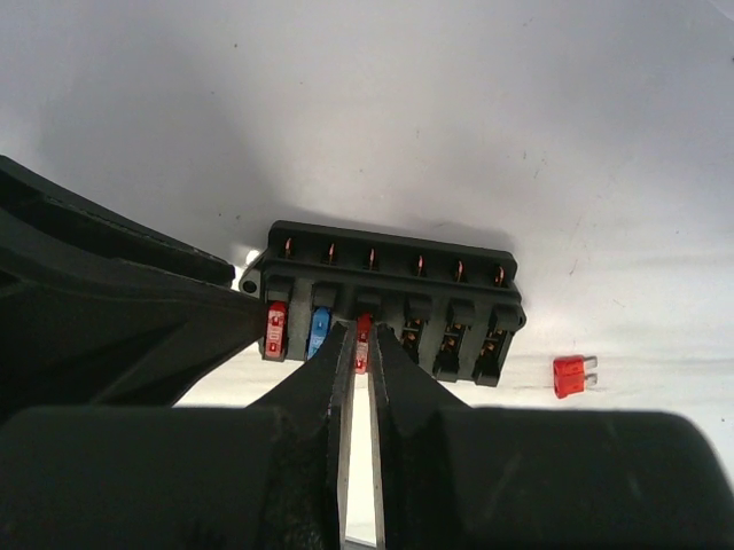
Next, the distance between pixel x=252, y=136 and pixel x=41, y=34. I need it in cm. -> 6.6 centimeters.
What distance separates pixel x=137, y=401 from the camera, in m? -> 0.116 meters.
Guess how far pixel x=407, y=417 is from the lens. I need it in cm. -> 7.2 centimeters.
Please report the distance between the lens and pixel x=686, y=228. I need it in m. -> 0.165 meters.
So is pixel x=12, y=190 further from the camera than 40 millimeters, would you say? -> Yes.
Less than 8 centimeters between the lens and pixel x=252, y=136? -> No.
